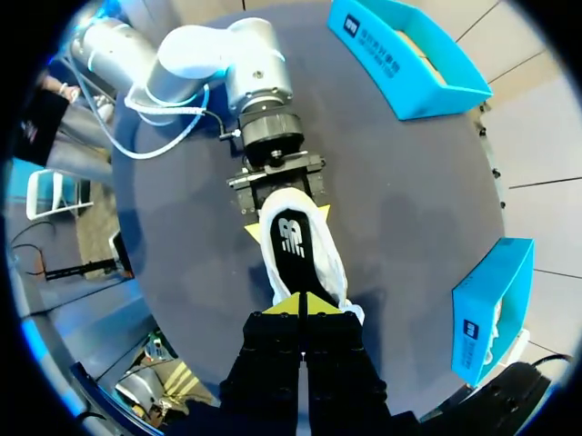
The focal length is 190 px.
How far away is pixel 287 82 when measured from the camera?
0.211 meters

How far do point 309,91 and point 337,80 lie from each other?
73 mm

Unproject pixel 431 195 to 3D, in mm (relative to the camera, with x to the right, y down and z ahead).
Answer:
(263, -57, 330)

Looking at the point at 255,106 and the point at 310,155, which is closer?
the point at 255,106

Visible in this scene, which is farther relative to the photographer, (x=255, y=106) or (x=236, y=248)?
(x=236, y=248)

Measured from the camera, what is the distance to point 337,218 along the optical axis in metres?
0.312

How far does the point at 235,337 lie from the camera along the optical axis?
0.971ft

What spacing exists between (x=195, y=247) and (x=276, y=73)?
30.1 centimetres

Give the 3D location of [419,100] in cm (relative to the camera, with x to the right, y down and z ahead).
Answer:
(20.8, -22.2, 24.5)

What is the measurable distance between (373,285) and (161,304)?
1.372 ft

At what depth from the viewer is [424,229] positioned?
32.8 centimetres

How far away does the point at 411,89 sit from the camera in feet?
0.800

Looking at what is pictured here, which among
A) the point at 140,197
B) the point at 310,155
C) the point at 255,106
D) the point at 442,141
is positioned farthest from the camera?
the point at 442,141

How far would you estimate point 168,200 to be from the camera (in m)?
0.285

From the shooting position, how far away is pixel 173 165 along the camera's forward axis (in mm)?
285

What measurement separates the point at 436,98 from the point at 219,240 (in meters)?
0.460

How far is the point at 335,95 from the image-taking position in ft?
1.024

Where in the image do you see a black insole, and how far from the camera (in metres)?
(294,235), 0.266 metres
